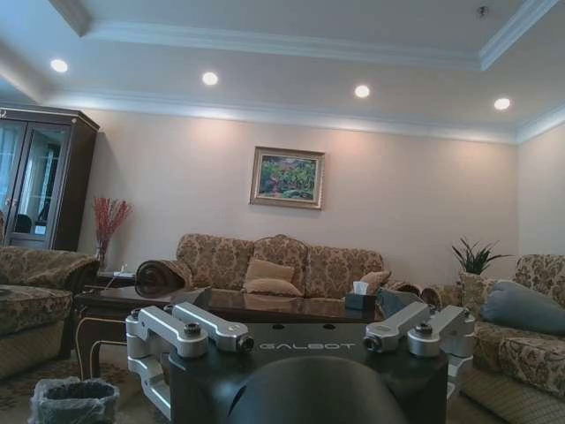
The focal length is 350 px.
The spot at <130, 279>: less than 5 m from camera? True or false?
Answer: True.
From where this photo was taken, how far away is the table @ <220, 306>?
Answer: 1.56 m.
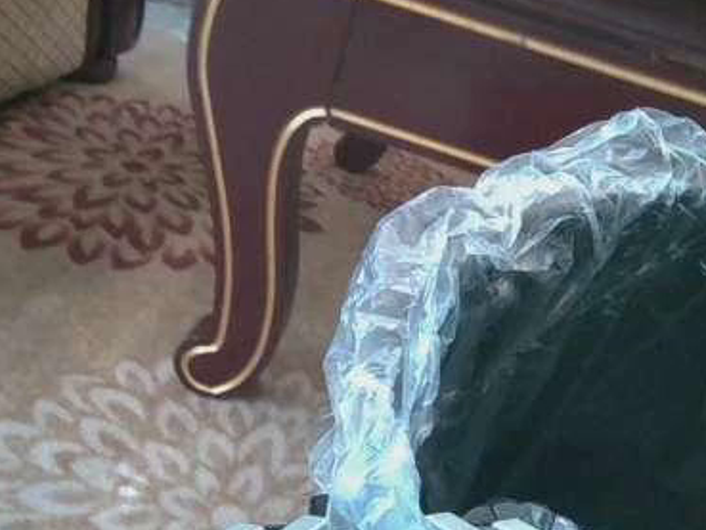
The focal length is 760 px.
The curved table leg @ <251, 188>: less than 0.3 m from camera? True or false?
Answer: False.
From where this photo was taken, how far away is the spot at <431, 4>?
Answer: 0.55 m.
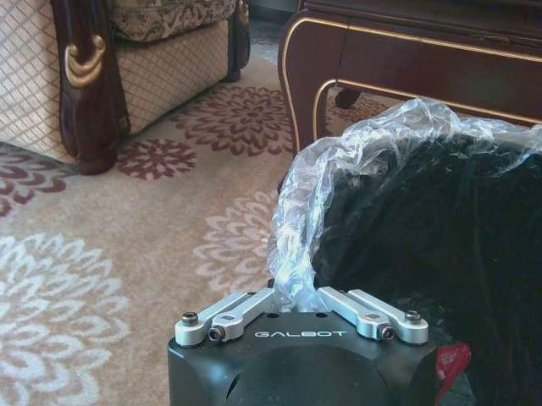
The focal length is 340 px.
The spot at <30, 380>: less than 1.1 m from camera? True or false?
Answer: True.
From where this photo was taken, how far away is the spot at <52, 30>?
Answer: 0.64 m.
